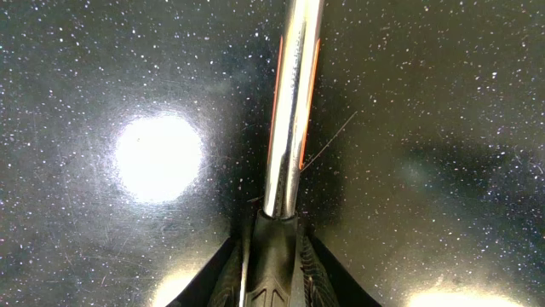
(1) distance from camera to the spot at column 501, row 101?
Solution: 0.083 metres
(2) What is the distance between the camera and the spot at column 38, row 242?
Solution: 0.096 metres
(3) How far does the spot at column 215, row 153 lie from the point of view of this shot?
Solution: 0.088 metres
